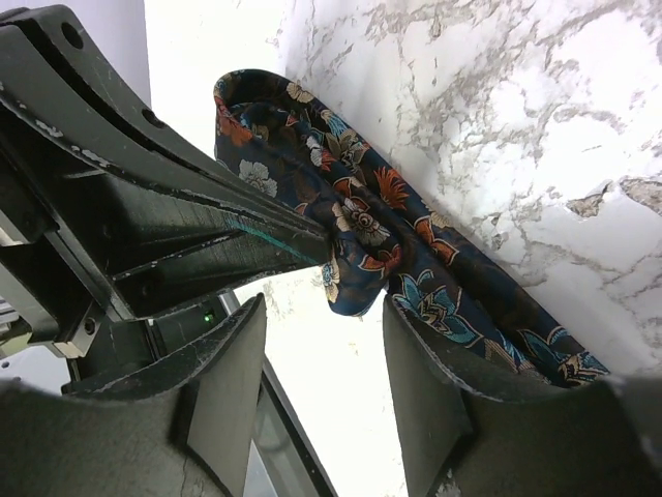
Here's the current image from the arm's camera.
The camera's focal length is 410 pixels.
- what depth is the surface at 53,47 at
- about 0.117 metres
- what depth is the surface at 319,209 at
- about 0.170 metres
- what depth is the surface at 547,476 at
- about 0.044 metres
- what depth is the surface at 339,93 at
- about 0.184 metres
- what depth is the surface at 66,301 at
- about 0.140 metres
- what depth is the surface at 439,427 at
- about 0.074 metres
